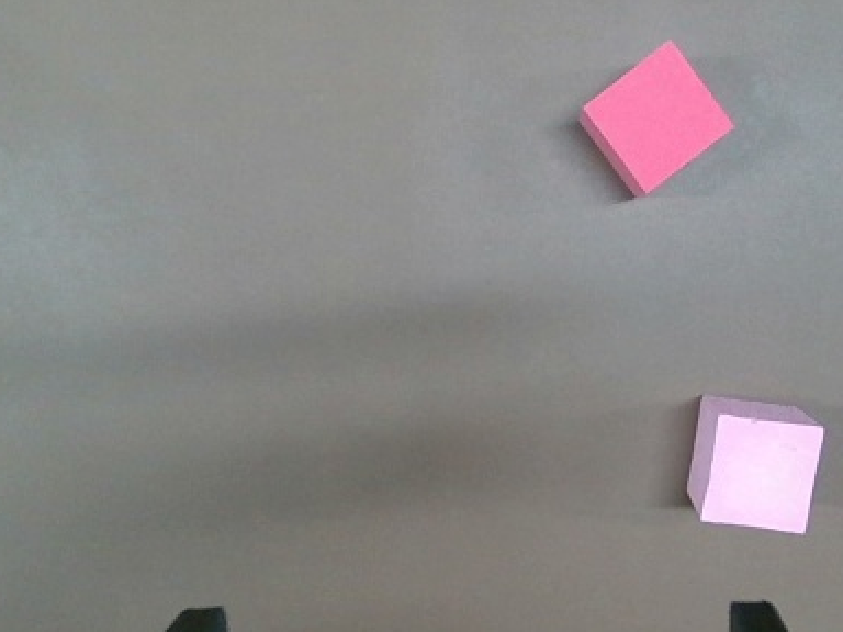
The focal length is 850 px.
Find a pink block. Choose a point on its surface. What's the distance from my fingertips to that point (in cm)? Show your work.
Where the fingertips would meet: pixel (482, 615), depth ≈ 16.4 cm
Pink block: pixel (657, 117), depth ≈ 45.9 cm
Forward = object depth - fingertip depth = 45.9 - 16.4 = 29.5 cm
Right of the fingertips ≈ 7.5 cm
Down from the fingertips ≈ -16.2 cm
Distance = sqrt(forward^2 + right^2 + down^2) = sqrt(29.5^2 + 7.5^2 + (-16.2)^2) = 34.5 cm
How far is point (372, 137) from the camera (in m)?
0.525
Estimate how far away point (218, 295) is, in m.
0.537
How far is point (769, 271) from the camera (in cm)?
52.4
